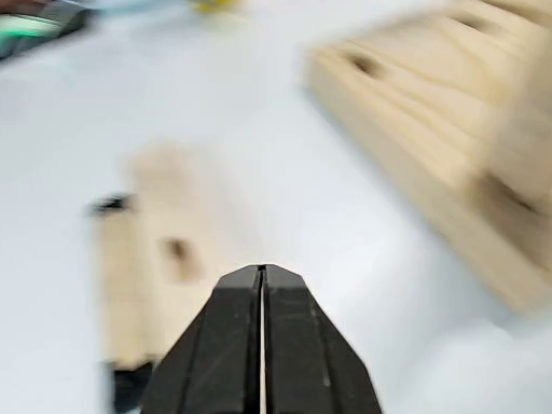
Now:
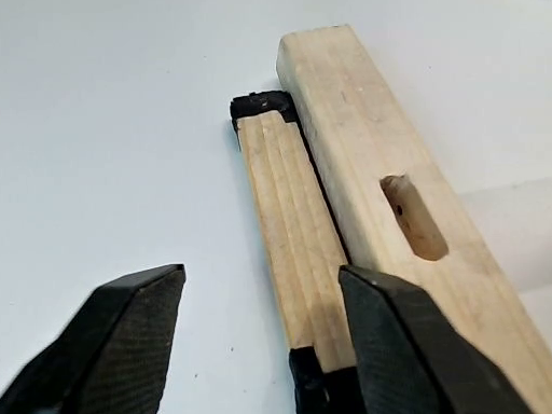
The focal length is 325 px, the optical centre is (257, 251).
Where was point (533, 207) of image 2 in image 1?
[294, 234]
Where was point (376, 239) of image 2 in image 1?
[162, 283]
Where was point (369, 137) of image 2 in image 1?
[169, 216]
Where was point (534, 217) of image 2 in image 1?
[294, 241]
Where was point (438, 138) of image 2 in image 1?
[240, 198]
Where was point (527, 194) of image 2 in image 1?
[293, 225]
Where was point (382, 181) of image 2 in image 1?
[173, 244]
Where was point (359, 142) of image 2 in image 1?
[162, 221]
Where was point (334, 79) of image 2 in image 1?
[156, 179]
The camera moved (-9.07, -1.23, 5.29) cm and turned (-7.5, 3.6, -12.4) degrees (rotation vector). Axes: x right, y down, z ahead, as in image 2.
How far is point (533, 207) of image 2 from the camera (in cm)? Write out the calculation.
Same point in image 1: (294, 234)
Lens distortion: small
Without the rotation = (294, 234) rotated by (7.5, -3.6, 12.4) degrees = (281, 198)
Disparity in x = 281 - 533 = -252 px
Pixels from centre = 281 - 257 = 24 px
Depth = (focal length · move right - pixels from centre · move ahead) / disparity = (325 · (-9.07) - 24 · 5.29) / (-252) = (-2947.75 - 126.96) / (-252) = -3074.71 / (-252) = 12.2 cm
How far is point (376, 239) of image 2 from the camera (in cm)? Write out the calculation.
Same point in image 1: (162, 283)
Lens distortion: small
Without the rotation = (162, 283) rotated by (7.5, -3.6, 12.4) degrees = (139, 217)
Disparity in x = 139 - 376 = -237 px
Pixels from centre = 139 - 257 = -118 px
Depth = (focal length · move right - pixels from centre · move ahead) / disparity = (325 · (-9.07) - (-118) · 5.29) / (-237) = (-2947.75 - (-624.22)) / (-237) = -2323.53 / (-237) = 9.8 cm
